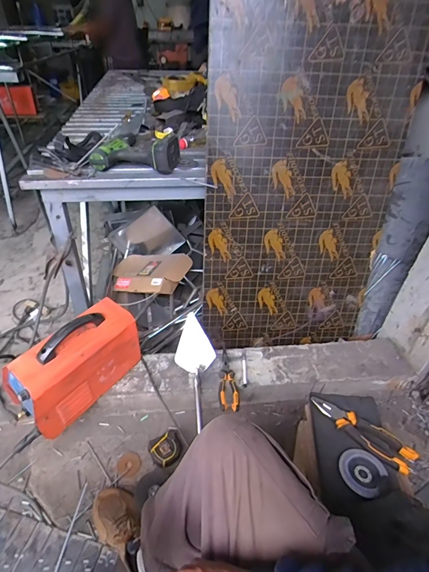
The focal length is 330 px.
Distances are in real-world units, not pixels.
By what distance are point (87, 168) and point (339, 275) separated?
2.792 ft

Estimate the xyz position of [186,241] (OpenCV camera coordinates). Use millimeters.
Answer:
(-153, -235, 1721)

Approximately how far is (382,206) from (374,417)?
0.629m

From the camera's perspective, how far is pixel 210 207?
958 mm

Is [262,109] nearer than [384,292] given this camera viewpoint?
Yes

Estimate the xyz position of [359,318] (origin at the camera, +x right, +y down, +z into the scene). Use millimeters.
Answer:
(520, 117, 1241)

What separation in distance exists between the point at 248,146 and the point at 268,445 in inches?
28.72

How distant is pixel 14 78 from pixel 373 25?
198.7cm

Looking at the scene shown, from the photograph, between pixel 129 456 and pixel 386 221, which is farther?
pixel 386 221

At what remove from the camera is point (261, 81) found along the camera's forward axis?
820mm

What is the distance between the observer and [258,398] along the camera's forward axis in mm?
1037

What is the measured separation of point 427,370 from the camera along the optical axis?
105.1 centimetres

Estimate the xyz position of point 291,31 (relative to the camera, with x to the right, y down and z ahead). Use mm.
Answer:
(179, -601, 779)

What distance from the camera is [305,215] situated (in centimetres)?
100.1

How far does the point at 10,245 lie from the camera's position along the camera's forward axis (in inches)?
84.84

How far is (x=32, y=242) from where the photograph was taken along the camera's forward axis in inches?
86.87

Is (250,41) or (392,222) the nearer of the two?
(250,41)

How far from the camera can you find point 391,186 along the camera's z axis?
100.9 centimetres

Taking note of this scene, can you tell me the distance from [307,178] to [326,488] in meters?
0.756

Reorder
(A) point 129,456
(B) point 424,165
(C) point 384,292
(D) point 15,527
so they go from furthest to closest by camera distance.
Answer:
(C) point 384,292 → (B) point 424,165 → (A) point 129,456 → (D) point 15,527

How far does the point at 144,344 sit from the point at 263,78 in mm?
989

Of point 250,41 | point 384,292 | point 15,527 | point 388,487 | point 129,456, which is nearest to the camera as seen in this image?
point 15,527

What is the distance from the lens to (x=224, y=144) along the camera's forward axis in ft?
2.897
